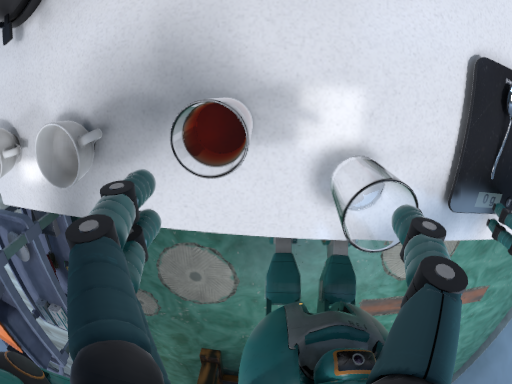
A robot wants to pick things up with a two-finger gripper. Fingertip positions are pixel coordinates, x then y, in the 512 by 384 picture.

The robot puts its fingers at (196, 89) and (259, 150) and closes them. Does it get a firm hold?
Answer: Yes

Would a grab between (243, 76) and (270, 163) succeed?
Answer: No

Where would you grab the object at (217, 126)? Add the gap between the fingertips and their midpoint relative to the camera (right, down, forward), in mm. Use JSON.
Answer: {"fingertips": [[191, 97], [249, 159]], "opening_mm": 90, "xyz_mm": [-36, -66, 263]}

